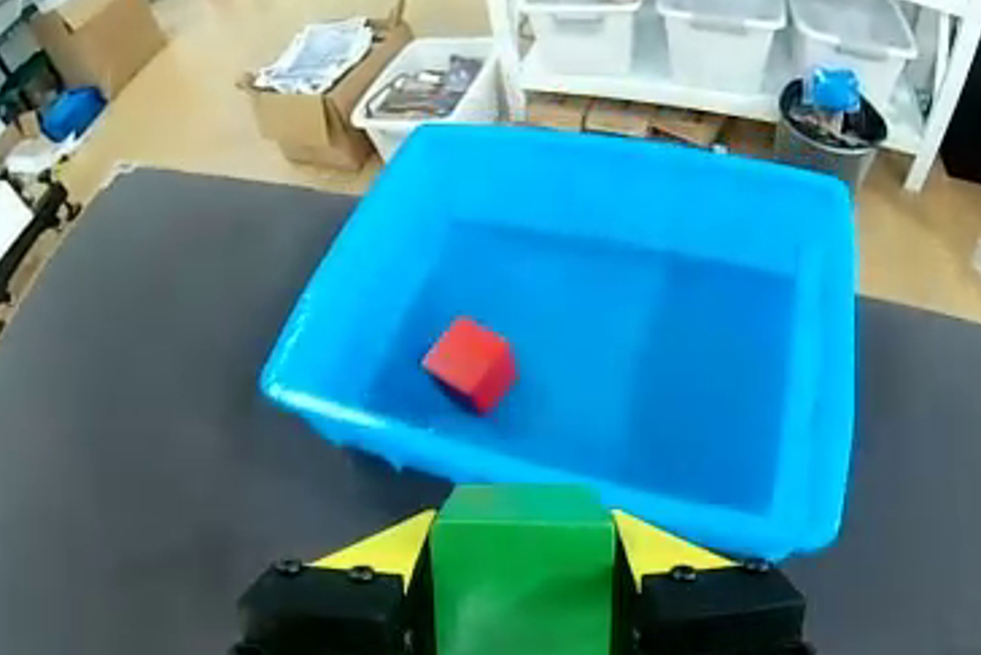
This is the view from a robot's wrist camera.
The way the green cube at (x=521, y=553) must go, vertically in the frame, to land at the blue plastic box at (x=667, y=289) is up.
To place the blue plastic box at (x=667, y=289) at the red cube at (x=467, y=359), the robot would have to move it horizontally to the left in the image.
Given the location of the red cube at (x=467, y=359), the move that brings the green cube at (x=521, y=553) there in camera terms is 3.1 cm to the left, 2.2 cm up and 15.7 cm forward.
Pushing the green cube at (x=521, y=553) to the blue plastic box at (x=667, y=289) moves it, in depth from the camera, farther
